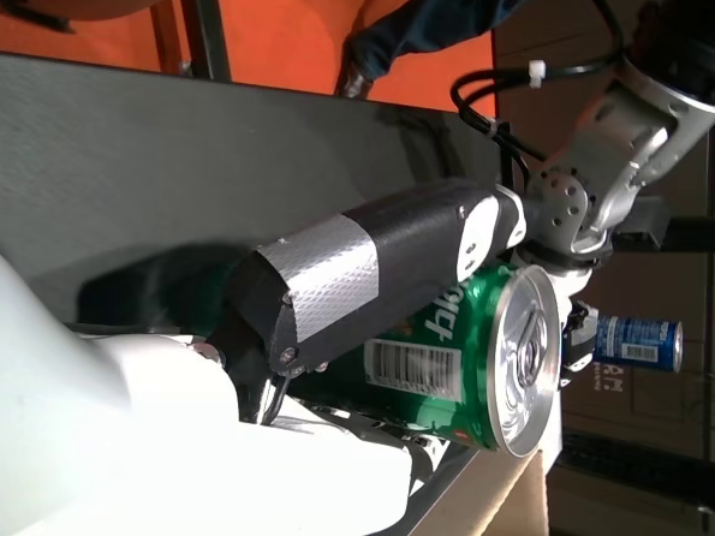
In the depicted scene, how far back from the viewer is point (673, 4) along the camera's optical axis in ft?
0.764

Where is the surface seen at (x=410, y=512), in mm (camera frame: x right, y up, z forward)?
(23, -107, 206)

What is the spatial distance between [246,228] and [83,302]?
75 mm

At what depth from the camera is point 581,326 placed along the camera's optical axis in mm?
372

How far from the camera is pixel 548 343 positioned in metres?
0.140

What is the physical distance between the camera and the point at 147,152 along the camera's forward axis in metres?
0.175

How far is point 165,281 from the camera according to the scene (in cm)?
18.2

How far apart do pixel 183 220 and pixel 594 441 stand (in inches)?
25.48

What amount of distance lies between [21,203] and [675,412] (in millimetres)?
2119

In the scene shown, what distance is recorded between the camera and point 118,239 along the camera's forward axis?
16.8 cm

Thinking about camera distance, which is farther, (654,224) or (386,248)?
(654,224)

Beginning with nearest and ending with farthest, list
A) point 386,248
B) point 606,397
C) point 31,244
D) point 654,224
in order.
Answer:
point 386,248, point 31,244, point 654,224, point 606,397

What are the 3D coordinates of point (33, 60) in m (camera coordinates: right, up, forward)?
(-0.101, 0.065, 0.146)

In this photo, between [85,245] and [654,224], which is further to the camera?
[654,224]

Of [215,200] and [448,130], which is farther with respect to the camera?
[448,130]

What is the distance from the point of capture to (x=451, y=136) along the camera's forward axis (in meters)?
0.360

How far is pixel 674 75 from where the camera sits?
0.779 feet

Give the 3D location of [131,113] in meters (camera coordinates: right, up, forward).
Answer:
(-0.082, 0.056, 0.170)

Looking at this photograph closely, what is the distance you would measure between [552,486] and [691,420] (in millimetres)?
768

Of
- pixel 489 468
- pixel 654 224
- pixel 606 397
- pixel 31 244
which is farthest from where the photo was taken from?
pixel 606 397

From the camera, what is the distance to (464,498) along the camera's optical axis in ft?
0.698

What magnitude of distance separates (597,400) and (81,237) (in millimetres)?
2155

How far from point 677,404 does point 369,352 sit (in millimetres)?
2042
